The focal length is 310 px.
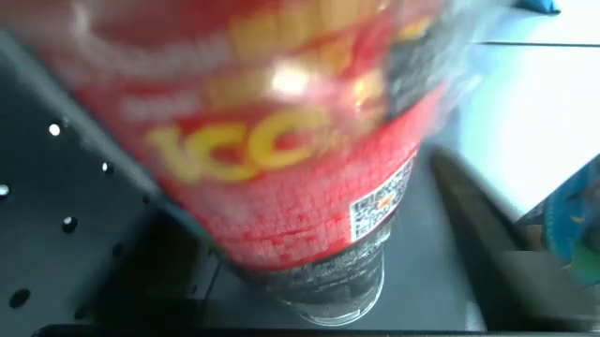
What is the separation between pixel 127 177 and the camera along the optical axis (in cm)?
12.9

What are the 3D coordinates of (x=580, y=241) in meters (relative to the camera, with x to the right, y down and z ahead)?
(0.126, 0.032, 0.137)

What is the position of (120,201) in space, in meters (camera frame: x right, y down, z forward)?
(-0.074, 0.013, 0.126)

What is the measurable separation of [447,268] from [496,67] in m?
0.21

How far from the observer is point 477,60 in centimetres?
30.2

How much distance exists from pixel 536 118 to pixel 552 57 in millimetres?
89

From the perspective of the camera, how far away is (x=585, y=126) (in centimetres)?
23.7

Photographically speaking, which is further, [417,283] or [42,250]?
[417,283]

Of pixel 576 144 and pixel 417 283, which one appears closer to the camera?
pixel 417 283

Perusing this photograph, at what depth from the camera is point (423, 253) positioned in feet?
0.65

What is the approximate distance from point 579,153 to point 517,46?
0.460ft

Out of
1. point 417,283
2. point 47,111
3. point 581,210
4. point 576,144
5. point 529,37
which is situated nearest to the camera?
point 47,111

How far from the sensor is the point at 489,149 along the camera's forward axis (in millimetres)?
238

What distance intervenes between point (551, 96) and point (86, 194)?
33.7 cm

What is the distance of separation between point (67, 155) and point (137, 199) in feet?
0.12

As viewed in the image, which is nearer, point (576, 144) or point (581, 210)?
point (581, 210)

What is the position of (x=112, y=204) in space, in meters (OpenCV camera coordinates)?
(-0.076, 0.014, 0.123)

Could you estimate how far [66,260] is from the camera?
0.11 meters

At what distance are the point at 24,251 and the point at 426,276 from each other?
7.65 inches

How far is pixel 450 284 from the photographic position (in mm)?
186

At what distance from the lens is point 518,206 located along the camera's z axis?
8.14 inches

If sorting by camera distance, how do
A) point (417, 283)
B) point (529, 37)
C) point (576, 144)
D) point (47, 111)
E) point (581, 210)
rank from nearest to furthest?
1. point (47, 111)
2. point (581, 210)
3. point (417, 283)
4. point (576, 144)
5. point (529, 37)

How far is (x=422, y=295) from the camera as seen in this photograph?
0.606 ft
